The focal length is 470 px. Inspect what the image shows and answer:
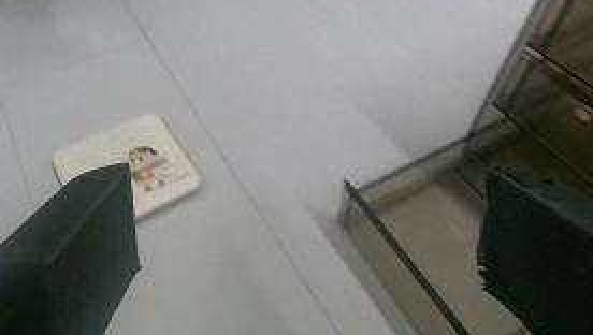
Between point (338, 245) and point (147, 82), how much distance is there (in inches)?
5.75

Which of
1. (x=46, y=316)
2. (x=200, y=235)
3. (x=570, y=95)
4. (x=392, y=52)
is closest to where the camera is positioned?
(x=46, y=316)

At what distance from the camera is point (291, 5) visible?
12.54 inches

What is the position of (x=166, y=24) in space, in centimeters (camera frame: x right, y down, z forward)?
(-8.5, -9.3, 29.8)

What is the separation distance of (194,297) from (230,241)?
0.029 metres

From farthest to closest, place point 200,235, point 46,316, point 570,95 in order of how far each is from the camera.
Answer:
point 200,235, point 570,95, point 46,316

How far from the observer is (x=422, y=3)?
32.9 centimetres

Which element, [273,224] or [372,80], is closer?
[273,224]

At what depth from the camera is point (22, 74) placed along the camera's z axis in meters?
0.263

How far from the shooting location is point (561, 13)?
17.0 centimetres

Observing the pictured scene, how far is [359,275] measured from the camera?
0.199 meters

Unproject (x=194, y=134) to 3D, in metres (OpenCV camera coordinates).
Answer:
(-0.054, -0.017, 0.243)

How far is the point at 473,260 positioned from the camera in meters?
0.205

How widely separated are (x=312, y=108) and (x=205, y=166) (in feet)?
0.227

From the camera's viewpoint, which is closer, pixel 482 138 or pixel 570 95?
pixel 570 95

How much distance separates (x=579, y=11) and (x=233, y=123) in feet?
0.520

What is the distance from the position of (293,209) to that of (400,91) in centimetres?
10.3

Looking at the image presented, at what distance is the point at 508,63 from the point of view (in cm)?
19.7

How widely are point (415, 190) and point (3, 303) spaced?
0.188 metres

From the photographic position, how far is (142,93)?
259 millimetres

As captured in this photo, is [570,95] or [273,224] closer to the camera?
[570,95]

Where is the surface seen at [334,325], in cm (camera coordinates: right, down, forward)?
(1.5, 6.2, 18.6)

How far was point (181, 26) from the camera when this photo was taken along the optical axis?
298 mm
